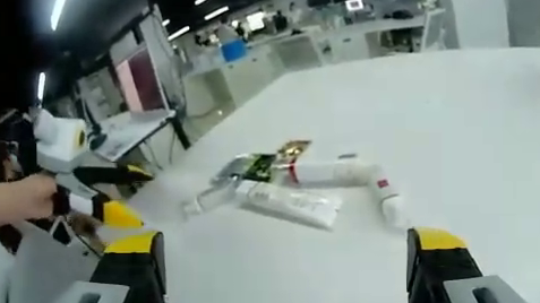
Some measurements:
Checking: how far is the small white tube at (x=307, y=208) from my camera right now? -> Approximately 34.8 cm.
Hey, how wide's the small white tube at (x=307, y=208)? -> Approximately 4.5 cm.
